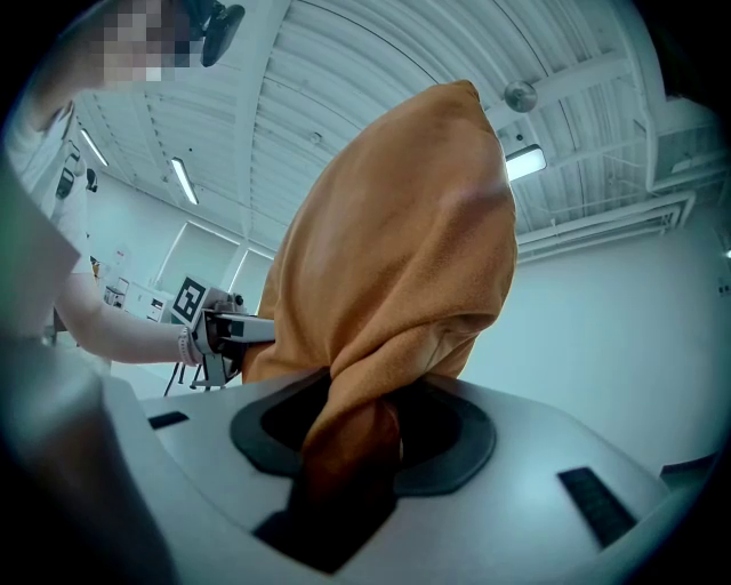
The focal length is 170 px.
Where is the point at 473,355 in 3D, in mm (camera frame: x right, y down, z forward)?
(1308, 855, 1802)

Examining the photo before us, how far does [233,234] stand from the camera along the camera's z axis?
137.96 inches

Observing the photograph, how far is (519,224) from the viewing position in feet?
5.20

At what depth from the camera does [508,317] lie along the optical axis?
1.64m

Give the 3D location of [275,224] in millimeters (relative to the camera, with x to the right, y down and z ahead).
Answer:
(-1772, -1207, 3089)

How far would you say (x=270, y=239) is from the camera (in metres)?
3.75

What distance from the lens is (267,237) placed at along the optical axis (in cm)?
369.3

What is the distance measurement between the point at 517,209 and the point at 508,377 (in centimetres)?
180.0

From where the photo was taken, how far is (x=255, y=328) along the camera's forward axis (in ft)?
0.56

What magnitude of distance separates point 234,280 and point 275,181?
8.977 feet

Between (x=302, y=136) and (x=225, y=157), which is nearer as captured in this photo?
(x=302, y=136)

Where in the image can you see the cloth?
(388, 321)

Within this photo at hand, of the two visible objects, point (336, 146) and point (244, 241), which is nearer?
point (336, 146)

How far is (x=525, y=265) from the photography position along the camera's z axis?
5.409 feet

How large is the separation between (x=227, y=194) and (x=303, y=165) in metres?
1.86

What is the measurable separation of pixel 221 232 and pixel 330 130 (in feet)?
12.33

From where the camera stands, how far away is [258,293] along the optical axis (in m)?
3.78
